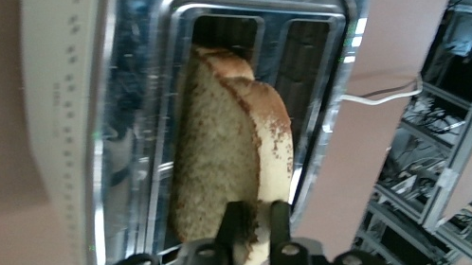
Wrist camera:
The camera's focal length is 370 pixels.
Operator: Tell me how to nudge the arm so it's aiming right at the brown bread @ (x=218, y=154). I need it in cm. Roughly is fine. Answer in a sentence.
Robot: Getting the TCP in line with the brown bread @ (x=218, y=154) takes 2 cm left and 3 cm up.
